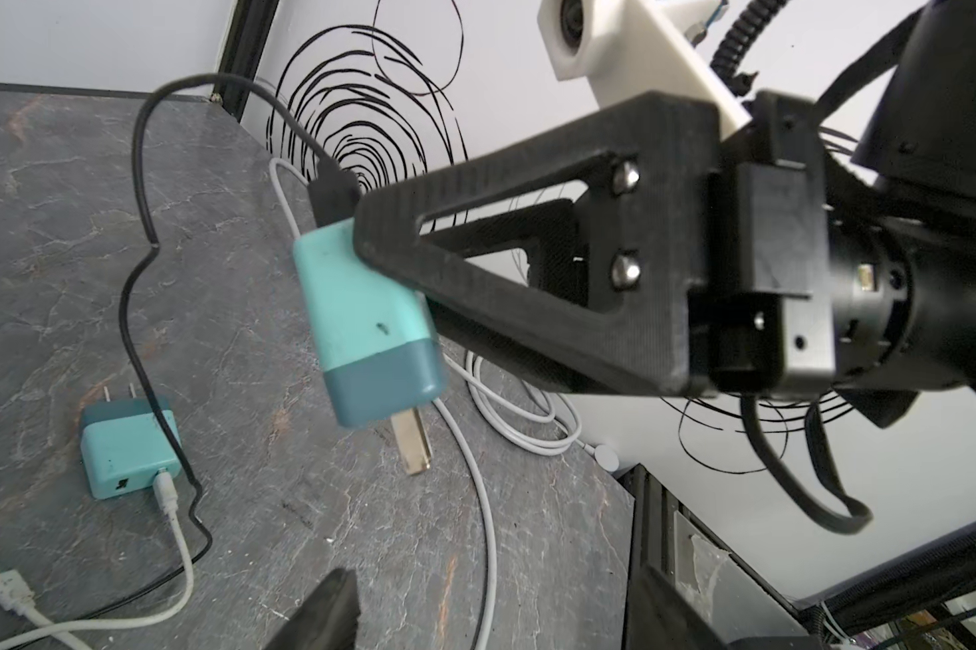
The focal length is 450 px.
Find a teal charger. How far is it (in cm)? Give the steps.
Pixel: (366, 320)
Opposite edges: (339, 221), (397, 412)
Size in pixels = √((397 − 339)² + (412 − 221)²) = 200 px
Actual size ≈ 4.5 cm
Depth = focal length × actual size / size in pixels = 450 × 4.5 / 200 = 10.1 cm
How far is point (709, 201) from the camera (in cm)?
9.9
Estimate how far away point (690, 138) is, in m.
0.10
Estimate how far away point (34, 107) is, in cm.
39.6
